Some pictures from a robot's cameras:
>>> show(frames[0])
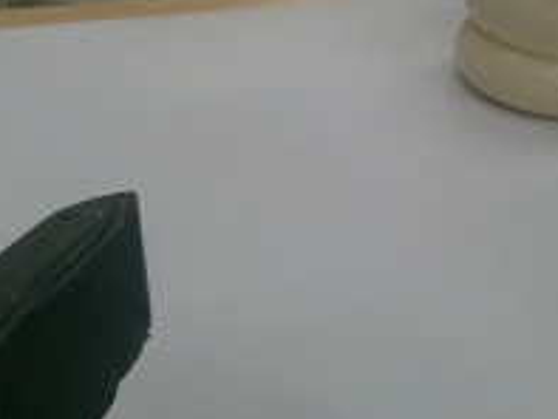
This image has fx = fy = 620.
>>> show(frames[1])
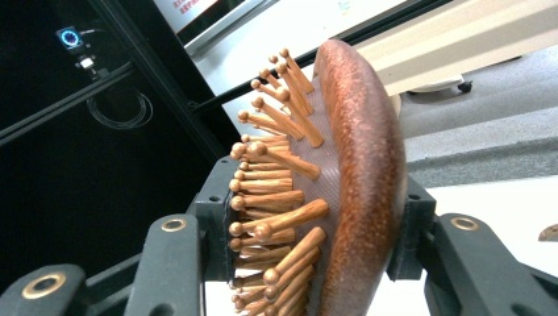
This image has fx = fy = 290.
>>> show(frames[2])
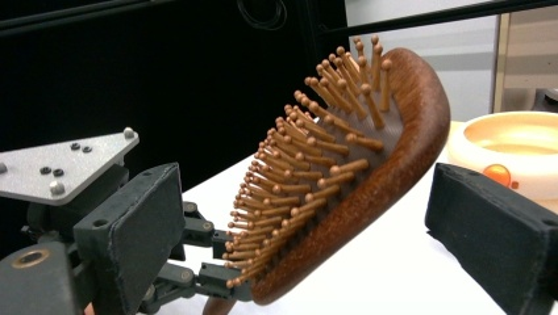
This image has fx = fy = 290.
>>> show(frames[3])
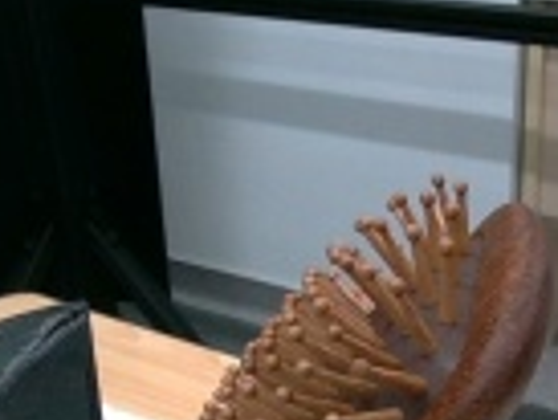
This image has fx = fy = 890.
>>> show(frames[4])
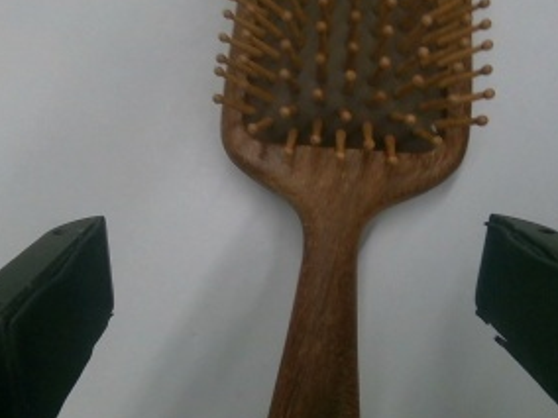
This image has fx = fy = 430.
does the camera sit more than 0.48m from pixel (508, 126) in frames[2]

No.

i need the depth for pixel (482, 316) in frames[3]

~0.145m.

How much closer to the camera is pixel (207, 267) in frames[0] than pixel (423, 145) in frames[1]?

1.199m.

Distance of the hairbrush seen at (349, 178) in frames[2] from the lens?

~0.089m.

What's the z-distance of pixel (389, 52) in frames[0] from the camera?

~0.365m.

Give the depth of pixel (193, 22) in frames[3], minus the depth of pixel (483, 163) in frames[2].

1.476m.

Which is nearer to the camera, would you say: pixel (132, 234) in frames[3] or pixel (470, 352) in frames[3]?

Pixel (470, 352) in frames[3].

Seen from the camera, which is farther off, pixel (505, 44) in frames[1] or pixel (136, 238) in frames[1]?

Pixel (136, 238) in frames[1].

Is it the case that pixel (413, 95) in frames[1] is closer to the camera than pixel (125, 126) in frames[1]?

No.

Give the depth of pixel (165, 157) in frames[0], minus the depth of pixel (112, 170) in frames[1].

-0.977m.

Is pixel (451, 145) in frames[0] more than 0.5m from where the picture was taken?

No.

